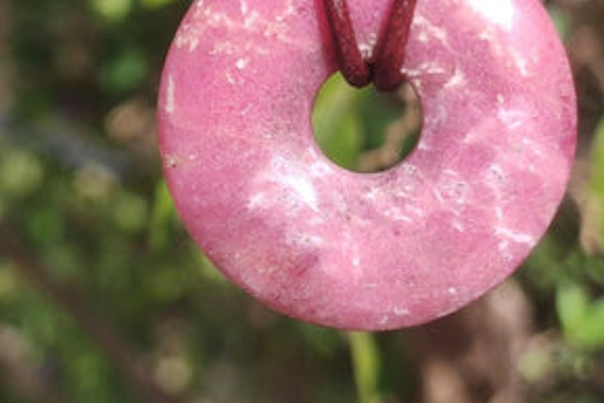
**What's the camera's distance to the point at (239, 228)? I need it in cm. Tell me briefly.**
That's 18.2 cm.

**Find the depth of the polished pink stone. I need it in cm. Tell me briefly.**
Somewhere near 18.3 cm.

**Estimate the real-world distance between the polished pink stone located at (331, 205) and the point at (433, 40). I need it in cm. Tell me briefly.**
Best guess: 1.9 cm.

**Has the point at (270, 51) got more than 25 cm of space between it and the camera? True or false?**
False

